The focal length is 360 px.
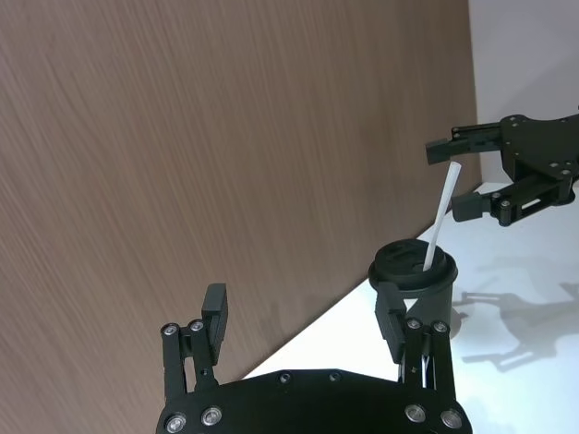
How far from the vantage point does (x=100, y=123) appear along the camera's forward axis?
1.003 ft

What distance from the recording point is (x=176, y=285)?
36.8 cm

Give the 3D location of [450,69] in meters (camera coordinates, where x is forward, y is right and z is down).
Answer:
(0.641, 0.284, -0.260)

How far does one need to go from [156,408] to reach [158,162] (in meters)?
0.25

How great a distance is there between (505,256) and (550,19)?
1.293 feet

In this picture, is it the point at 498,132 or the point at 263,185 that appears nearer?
the point at 498,132

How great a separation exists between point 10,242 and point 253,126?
0.808 ft

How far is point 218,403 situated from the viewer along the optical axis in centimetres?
12.3

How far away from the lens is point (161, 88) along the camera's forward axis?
33.4cm

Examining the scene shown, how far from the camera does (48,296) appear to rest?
0.30 meters

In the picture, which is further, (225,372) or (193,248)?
(225,372)

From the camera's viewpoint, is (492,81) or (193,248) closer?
(193,248)

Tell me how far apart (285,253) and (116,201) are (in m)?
0.21

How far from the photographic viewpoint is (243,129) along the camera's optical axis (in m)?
0.39

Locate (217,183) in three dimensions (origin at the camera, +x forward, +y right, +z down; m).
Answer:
(0.383, -0.076, -0.035)

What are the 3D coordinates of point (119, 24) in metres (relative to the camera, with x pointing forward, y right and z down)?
(0.305, -0.144, -0.163)

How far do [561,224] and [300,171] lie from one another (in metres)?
0.43

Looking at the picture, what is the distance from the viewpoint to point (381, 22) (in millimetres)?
511

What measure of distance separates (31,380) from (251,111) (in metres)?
0.32

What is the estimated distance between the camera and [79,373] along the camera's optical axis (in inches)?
12.62

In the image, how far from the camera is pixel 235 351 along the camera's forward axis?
1.394 ft

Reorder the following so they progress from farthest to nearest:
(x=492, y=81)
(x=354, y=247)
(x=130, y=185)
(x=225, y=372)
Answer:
(x=492, y=81), (x=354, y=247), (x=225, y=372), (x=130, y=185)

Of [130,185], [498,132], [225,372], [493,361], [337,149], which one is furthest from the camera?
[337,149]
